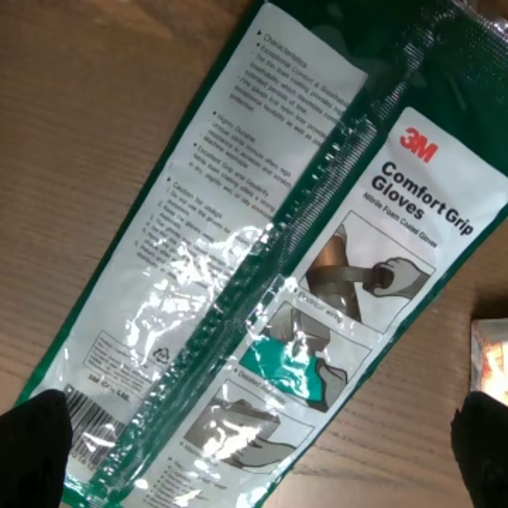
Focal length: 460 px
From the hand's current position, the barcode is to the left.
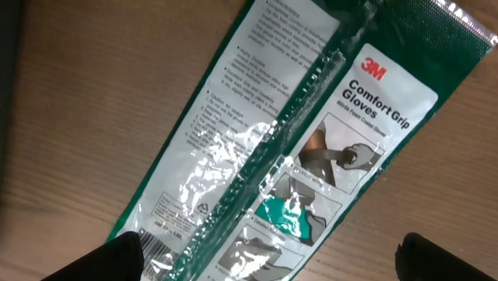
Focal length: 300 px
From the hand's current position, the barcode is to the left.
